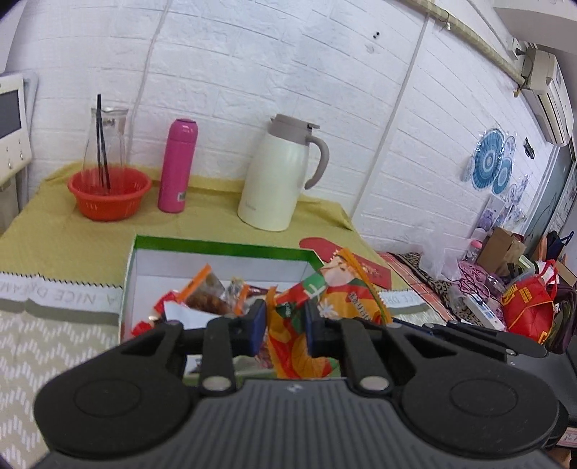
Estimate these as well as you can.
**Does the surface at (152, 181) lie beyond 80 centimeters of the camera? Yes or no?**
no

**depth check: the surface at (207, 244) beyond the surface at (401, 227)? Yes or no?**
no

**What's the depth to the surface at (216, 101)?**
approximately 53.5 centimeters

**Camera-to-surface at (358, 211) range?**
approximately 85.6 centimeters

**Please estimate how far the surface at (216, 101) lies from the surface at (152, 181).**
approximately 24.1 centimeters

